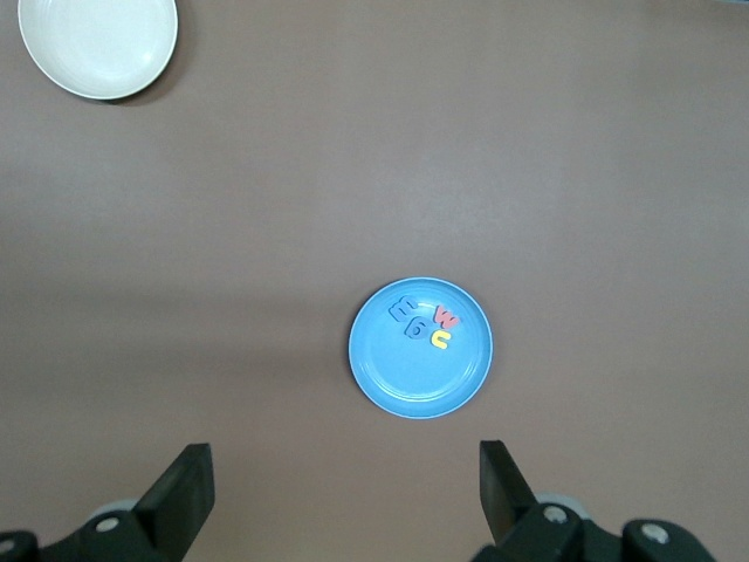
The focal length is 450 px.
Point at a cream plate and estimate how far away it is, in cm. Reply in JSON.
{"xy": [102, 49], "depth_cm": 59.9}
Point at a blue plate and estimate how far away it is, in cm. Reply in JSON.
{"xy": [419, 342], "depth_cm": 63.9}
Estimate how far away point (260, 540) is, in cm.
66.5
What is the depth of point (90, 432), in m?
0.645
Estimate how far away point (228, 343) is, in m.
0.638
